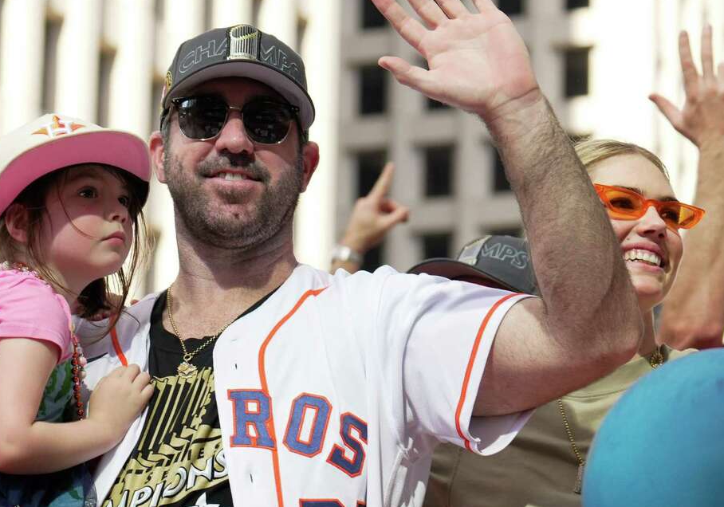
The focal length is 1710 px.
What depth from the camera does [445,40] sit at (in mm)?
3923

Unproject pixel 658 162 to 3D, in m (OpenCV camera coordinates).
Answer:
(0.85, -0.26, 4.89)

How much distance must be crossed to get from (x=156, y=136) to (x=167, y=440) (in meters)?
1.14

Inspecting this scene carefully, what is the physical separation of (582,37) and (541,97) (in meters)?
45.2

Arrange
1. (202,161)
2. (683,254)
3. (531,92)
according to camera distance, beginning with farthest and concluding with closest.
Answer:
(683,254) → (202,161) → (531,92)

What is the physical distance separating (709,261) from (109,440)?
2.11 metres

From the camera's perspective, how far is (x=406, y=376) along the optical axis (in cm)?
402

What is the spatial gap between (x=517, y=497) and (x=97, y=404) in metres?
1.08

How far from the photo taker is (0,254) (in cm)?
442

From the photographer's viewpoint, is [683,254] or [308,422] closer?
[308,422]

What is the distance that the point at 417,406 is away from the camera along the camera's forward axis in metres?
4.01

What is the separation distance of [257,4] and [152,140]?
3147cm

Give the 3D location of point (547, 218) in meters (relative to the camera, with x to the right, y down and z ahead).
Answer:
(0.40, -0.07, 3.69)

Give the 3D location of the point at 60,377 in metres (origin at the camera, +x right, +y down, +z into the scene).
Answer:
(-0.73, 0.30, 4.13)

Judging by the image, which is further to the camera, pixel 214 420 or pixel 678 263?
pixel 678 263

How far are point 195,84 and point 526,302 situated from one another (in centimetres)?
117

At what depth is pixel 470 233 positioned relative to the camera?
48096mm

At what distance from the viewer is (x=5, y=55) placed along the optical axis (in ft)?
90.3

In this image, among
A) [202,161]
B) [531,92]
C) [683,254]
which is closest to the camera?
[531,92]

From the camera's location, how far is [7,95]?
27147 mm

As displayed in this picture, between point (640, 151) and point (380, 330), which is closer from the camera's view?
point (380, 330)

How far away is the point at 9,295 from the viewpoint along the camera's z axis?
4041 millimetres

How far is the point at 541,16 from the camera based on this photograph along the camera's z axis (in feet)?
160
